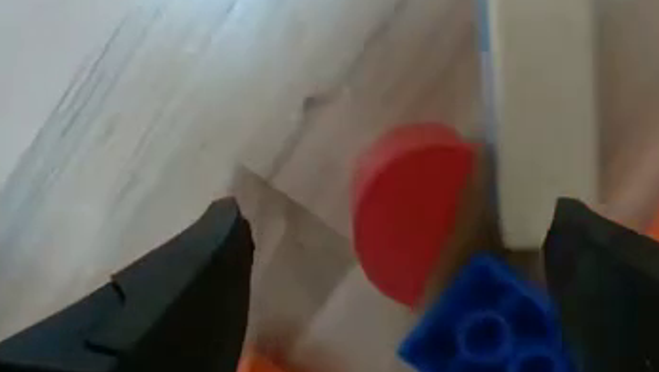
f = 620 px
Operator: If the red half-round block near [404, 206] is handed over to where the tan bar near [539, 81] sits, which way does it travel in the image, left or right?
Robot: Right
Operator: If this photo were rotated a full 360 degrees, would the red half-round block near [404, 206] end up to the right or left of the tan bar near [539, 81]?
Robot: Left
